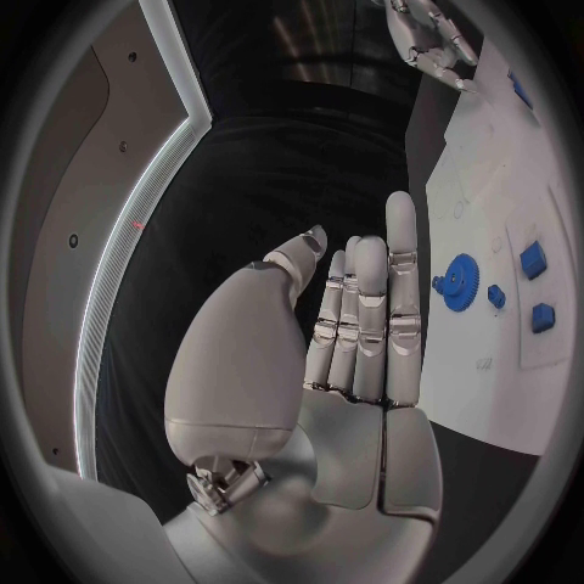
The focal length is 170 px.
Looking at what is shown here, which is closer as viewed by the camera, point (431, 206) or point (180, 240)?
point (431, 206)

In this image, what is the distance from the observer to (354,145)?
767mm

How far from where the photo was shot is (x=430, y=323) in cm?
22.2

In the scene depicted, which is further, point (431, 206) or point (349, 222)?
point (349, 222)

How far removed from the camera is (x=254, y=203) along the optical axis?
0.756m

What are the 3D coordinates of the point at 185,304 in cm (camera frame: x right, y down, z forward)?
(-51.9, 4.2, 69.0)

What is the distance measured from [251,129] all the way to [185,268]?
92.2 centimetres

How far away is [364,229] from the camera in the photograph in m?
0.632

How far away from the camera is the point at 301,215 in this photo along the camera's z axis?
693 mm

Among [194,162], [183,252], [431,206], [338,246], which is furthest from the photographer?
[194,162]

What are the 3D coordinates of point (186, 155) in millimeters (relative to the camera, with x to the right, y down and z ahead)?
(-945, -975, 1075)

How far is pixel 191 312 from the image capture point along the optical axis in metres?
0.673

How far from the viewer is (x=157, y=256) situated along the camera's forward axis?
0.822 m

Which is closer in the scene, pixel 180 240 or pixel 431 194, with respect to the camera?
pixel 431 194

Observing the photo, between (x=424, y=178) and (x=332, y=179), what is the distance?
1.596 ft

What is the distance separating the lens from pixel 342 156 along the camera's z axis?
754mm

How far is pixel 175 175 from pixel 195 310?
3.483 ft

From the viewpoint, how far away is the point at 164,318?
700mm

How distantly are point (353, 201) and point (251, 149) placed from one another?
71.5 cm

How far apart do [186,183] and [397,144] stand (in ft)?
4.694

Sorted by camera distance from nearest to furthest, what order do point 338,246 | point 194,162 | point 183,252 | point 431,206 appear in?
1. point 431,206
2. point 338,246
3. point 183,252
4. point 194,162

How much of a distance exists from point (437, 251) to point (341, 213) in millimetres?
488

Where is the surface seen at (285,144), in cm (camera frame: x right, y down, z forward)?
(-5.5, -72.4, 84.6)
